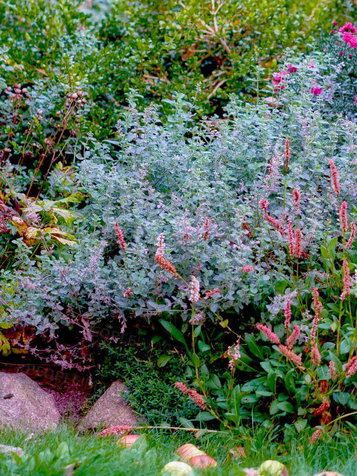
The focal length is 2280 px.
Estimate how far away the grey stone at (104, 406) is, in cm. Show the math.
Opposite edges: (78, 425), (136, 425)
Real size ≈ 13.1 cm
Size in pixels = 136 − 78 = 58 px
Distance from the camera = focal length × real size ÷ size in pixels = 2280 × 13.1 ÷ 58 = 515.0 cm
